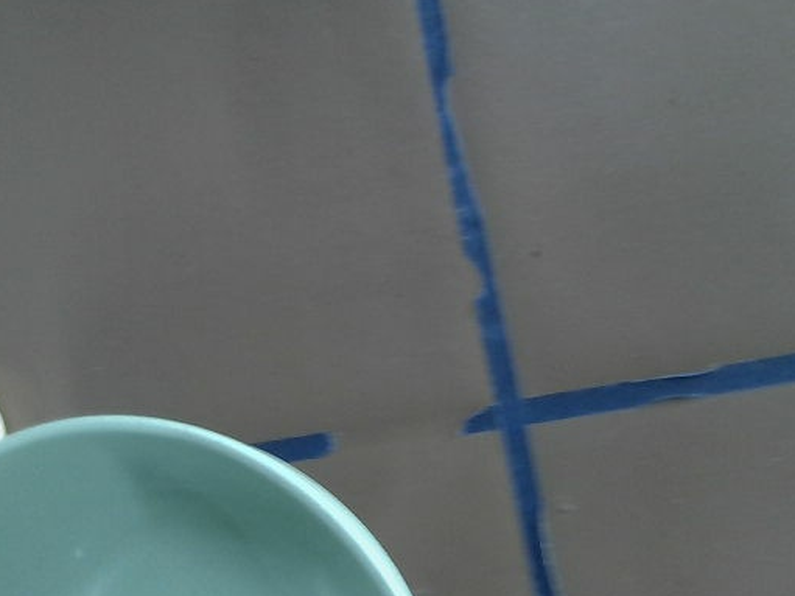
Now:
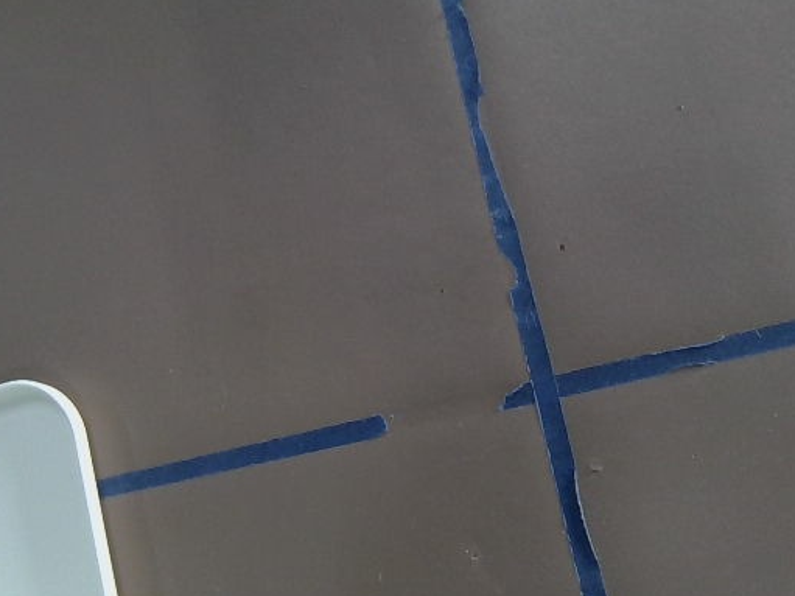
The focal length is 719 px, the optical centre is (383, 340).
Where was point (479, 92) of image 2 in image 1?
[448, 72]
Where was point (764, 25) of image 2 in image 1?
[783, 6]
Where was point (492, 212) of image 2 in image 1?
[458, 209]
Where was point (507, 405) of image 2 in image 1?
[468, 430]
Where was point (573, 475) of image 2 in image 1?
[536, 513]
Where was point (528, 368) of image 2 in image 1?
[492, 389]
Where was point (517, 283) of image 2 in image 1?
[483, 292]
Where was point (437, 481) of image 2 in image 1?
[385, 511]
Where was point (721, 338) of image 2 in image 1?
[712, 367]
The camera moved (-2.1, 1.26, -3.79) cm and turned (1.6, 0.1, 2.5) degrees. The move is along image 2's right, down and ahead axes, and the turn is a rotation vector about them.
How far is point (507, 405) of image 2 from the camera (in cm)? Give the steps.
Same point in image 1: (468, 430)
Lens distortion: small
Corrected for the turn = (468, 430) rotated by (-1.6, -0.1, -2.5) degrees = (471, 447)
Disparity in y = 447 - 405 = 42 px
Pixels from centre = 447 - 340 = 107 px
Depth = (focal length * move down - pixels from centre * move ahead) / disparity = (719 * 1.26 - 107 * (-3.79)) / 42 = (905.94 - (-405.53)) / 42 = 1311.47 / 42 = 31.2 cm
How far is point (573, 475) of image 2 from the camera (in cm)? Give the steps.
Same point in image 1: (536, 513)
Lens distortion: small
Corrected for the turn = (536, 513) rotated by (-1.6, -0.1, -2.5) degrees = (544, 527)
Disparity in y = 527 - 475 = 52 px
Pixels from centre = 527 - 340 = 187 px
Depth = (focal length * move down - pixels from centre * move ahead) / disparity = (719 * 1.26 - 187 * (-3.79)) / 52 = (905.94 - (-708.73)) / 52 = 1614.67 / 52 = 31.1 cm
